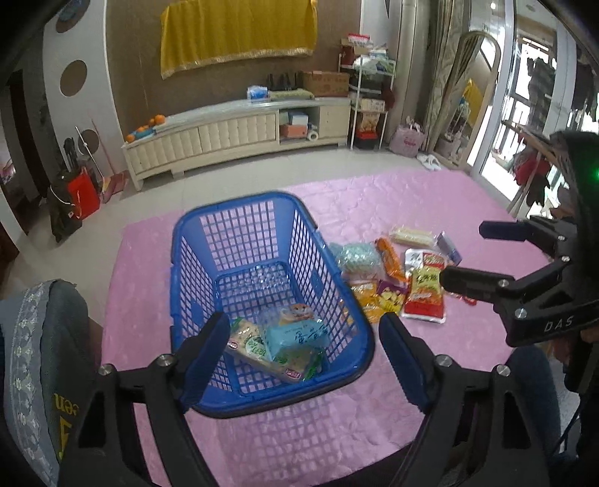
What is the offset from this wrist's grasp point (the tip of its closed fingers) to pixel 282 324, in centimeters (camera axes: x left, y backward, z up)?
(2.5, -13.5, -5.3)

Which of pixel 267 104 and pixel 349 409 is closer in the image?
pixel 349 409

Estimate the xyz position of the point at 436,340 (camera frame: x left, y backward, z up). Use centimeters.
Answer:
(-20.6, -29.1, -13.8)

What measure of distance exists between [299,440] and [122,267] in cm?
45.2

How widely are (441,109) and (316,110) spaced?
1.20m

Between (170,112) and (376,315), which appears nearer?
(376,315)

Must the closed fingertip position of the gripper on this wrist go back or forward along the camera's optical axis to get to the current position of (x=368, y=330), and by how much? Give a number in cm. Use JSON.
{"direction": "forward", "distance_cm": 5.3}

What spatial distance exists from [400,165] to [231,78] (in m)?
1.47

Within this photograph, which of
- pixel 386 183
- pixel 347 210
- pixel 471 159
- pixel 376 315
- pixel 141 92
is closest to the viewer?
pixel 376 315

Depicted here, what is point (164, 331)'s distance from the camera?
0.964 ft

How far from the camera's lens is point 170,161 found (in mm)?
1298

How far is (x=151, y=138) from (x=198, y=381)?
161.3 centimetres

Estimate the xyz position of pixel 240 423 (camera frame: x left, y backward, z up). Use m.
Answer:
(0.078, -0.216, -0.212)

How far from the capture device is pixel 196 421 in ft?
0.69

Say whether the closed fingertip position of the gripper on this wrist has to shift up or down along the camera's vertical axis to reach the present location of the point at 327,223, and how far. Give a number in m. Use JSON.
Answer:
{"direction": "up", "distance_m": 0.090}

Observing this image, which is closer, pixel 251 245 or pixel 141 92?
pixel 251 245

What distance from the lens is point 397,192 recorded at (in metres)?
0.55

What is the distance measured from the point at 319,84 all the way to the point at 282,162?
0.66 meters

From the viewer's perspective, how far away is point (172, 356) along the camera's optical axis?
0.232ft

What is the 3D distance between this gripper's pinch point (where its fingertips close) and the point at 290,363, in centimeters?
16.1

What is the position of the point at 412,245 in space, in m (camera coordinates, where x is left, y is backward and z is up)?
(-0.217, -0.418, 0.012)

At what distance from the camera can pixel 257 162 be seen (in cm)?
150.2

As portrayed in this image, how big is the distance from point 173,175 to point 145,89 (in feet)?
2.54

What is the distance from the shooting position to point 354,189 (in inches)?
21.35

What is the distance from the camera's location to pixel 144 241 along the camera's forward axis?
418 mm

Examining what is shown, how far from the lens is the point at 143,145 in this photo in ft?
3.66

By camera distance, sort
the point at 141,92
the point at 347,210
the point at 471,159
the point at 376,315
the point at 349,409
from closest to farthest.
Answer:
1. the point at 349,409
2. the point at 376,315
3. the point at 347,210
4. the point at 141,92
5. the point at 471,159
